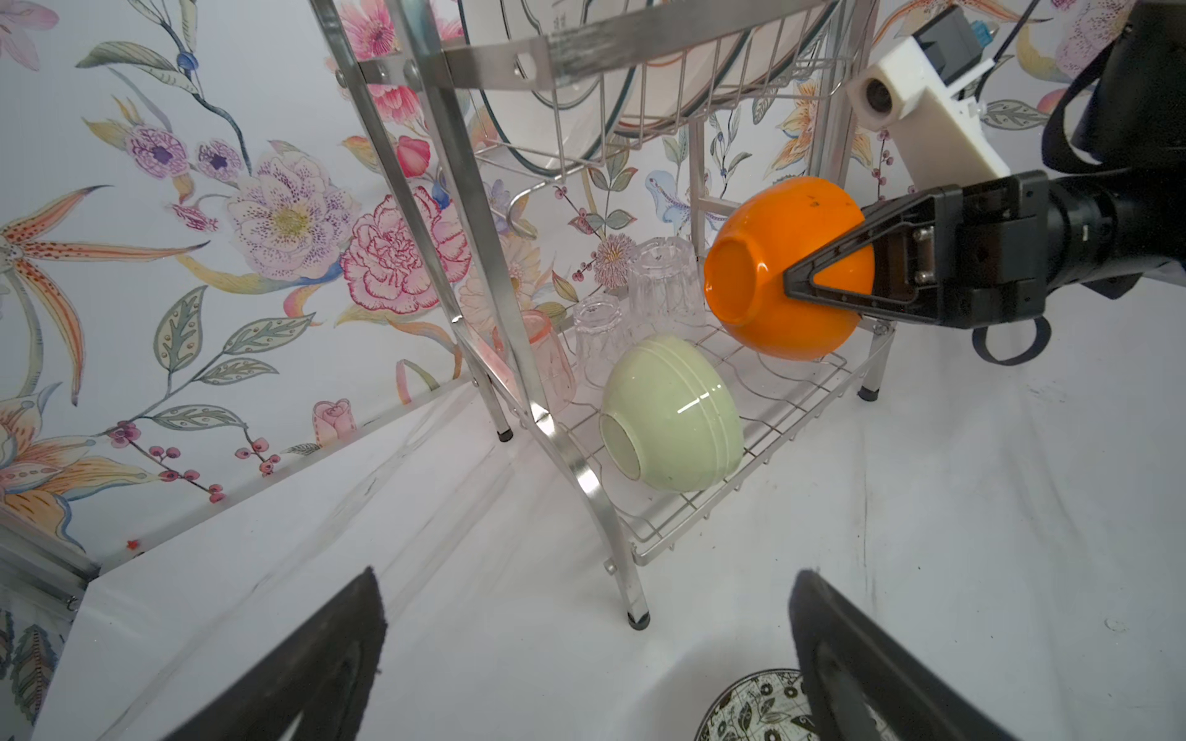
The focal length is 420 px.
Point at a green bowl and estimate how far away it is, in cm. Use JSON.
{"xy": [674, 417], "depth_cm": 27.0}
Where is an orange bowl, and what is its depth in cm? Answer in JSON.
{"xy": [769, 257], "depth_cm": 25.1}
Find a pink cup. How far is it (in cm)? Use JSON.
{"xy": [555, 366], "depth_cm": 40.4}
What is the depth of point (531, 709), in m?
0.278
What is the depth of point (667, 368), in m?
0.279
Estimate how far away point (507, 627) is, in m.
0.318
